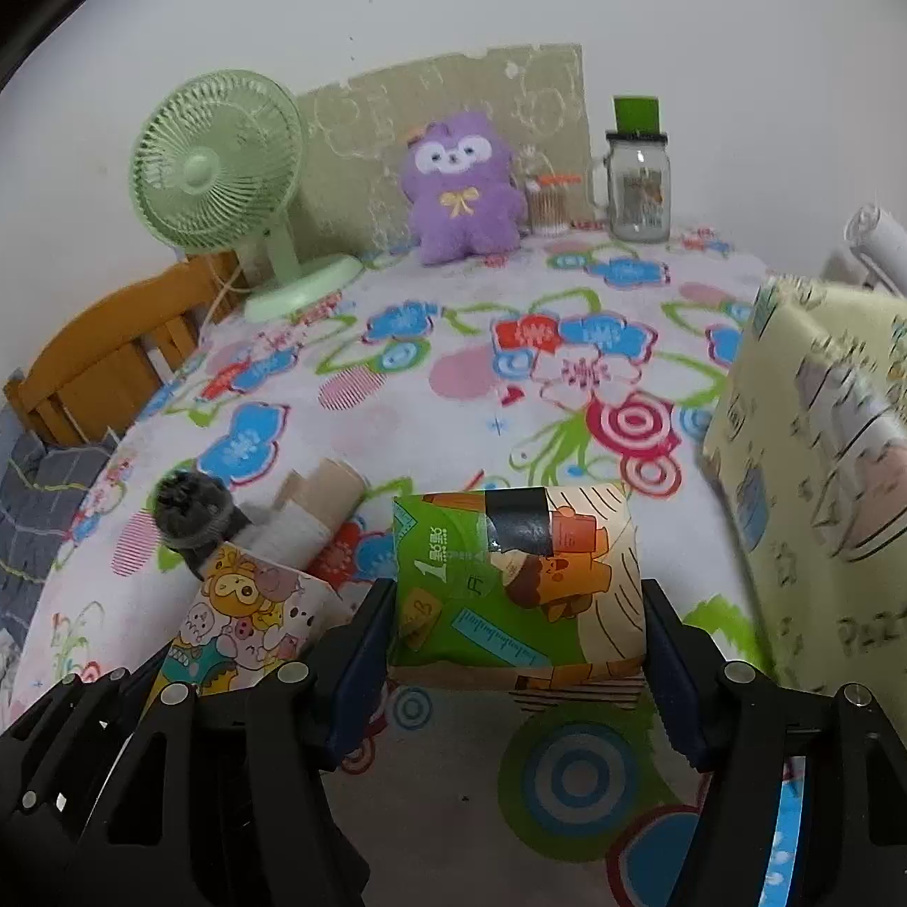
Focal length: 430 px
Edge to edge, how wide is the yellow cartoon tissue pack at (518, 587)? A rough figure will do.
approximately 6 cm

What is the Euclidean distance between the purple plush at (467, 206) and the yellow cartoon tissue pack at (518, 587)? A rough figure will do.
approximately 45 cm

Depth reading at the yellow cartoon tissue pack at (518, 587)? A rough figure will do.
approximately 11 cm

